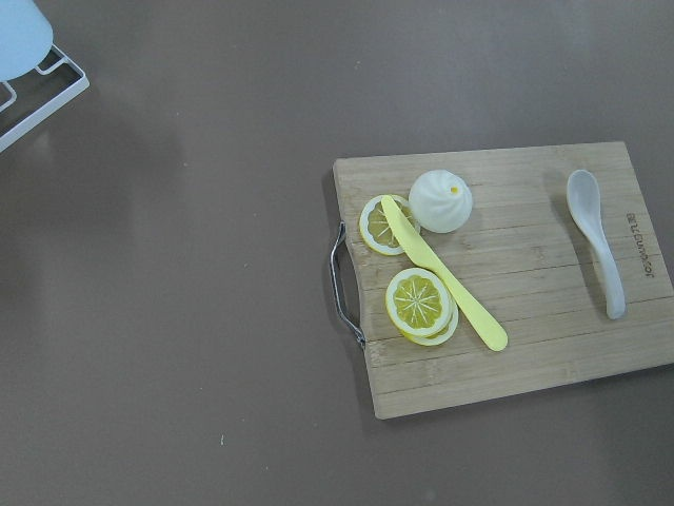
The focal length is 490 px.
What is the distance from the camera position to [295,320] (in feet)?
1.414

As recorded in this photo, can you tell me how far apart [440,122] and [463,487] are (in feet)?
1.161

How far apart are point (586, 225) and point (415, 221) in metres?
0.178

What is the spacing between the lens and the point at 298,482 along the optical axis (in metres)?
0.395

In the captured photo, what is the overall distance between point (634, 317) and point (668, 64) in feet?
1.139

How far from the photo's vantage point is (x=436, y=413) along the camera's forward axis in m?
0.431

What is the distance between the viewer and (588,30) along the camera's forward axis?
0.600 meters

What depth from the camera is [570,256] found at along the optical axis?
491mm

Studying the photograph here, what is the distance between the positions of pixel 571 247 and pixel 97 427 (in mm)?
459

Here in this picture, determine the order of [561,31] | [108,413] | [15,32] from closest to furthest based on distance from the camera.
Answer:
[15,32]
[108,413]
[561,31]

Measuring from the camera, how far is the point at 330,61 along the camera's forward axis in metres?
0.514

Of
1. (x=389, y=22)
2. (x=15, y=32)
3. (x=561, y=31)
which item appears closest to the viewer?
(x=15, y=32)

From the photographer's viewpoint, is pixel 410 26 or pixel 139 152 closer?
pixel 139 152

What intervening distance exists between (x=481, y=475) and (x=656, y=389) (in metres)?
0.205

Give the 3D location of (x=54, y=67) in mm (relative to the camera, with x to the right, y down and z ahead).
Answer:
(-255, -169, 439)

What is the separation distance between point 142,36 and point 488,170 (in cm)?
36.9

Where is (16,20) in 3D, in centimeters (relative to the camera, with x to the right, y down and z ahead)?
(-21.8, -16.0, 33.0)

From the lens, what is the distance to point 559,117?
0.553 m

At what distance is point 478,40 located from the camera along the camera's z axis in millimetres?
562

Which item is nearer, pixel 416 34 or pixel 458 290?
pixel 458 290

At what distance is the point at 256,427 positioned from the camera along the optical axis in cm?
40.0

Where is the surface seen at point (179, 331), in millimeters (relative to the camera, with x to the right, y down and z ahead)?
(-132, 63, 409)

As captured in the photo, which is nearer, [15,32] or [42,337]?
[15,32]
